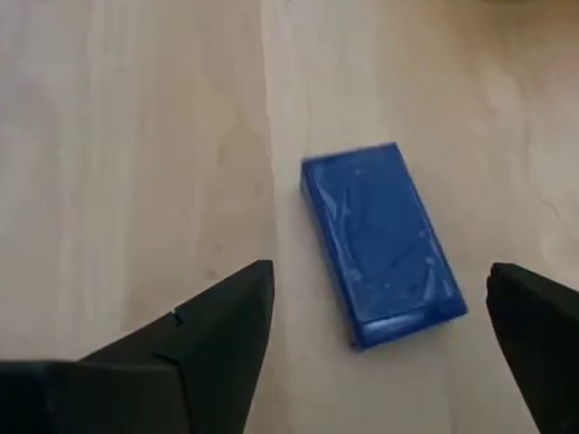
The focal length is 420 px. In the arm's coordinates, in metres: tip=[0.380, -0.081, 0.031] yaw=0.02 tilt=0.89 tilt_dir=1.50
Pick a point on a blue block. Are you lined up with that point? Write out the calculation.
Blue block: pixel (381, 242)
Going straight down, the gripper lands at: (370, 291)
Error right in the image ~ 0.003 m
Error up in the image ~ 0.016 m
Image right, in the arm's axes = (cos(yaw), sin(yaw)) = (cos(0.02), sin(0.02)) = (1.000, 0.020)
Image up, in the arm's axes = (-sin(yaw), cos(yaw)) = (-0.020, 1.000)
Move = error right * image right + error up * image up = 0.003 * (1.000, 0.020) + 0.016 * (-0.020, 1.000) = (0.003, 0.016) m
New position = tip + move = (0.380, -0.081) + (0.003, 0.016) = (0.383, -0.065) m
Distance to move = sqrt(0.003**2 + 0.016**2) = 0.016 m
Lined up (within 0.02 m)? 0.016 < 0.02, so yes
